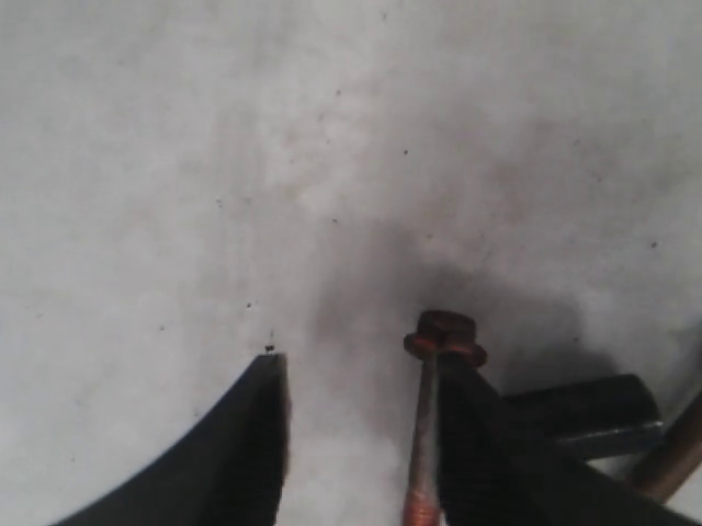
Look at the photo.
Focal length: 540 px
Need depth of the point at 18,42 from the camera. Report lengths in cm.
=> 17.8 centimeters.
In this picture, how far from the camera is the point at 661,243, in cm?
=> 17.5 centimeters.
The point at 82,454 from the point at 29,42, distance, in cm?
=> 13.3 centimeters.
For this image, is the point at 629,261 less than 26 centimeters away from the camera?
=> Yes.
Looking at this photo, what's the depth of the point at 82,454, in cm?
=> 17.0 centimeters.
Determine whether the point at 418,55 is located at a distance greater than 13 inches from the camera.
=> No.
